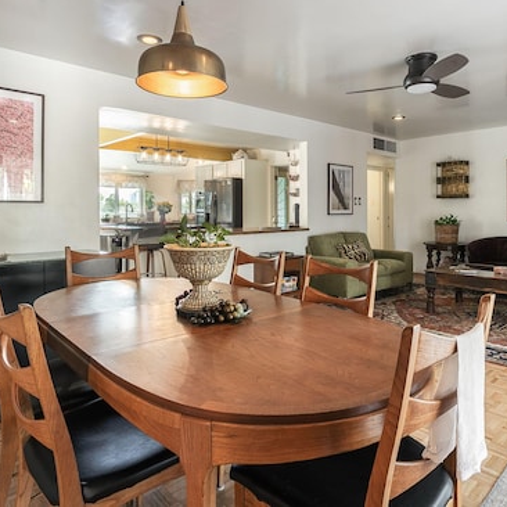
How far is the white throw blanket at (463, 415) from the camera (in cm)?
97.8
